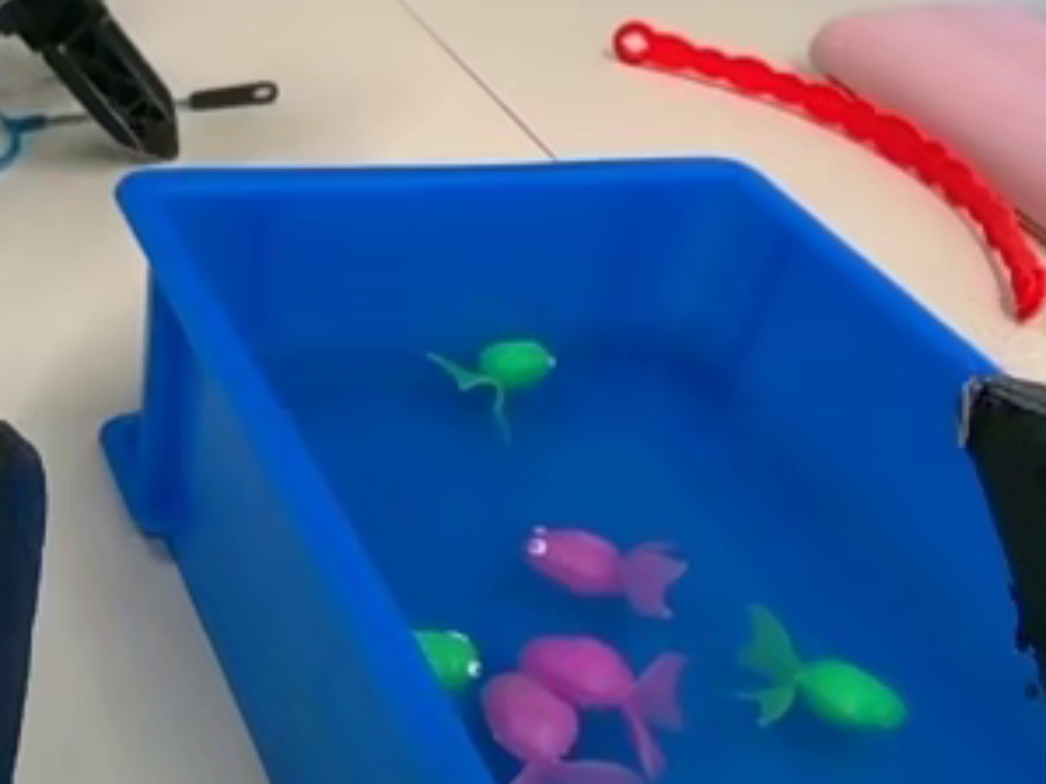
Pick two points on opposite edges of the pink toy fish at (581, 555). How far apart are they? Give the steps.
True size ≈ 3.8 cm
Endpoints: (531, 540), (671, 584)
Apparent size = sqrt((671 - 531)^2 + (584 - 540)^2) = 147 px
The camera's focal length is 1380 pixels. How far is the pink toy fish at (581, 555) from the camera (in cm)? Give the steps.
Depth = focal length * true size / apparent size = 1380 * 3.8 / 147 = 35.7 cm
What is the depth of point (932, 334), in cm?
34.9
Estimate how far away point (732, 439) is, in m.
0.41
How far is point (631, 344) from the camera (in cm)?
42.5
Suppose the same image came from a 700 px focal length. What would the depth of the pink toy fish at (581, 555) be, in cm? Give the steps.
Depth = focal length * true size / apparent size = 700 * 3.8 / 147 = 18.1 cm
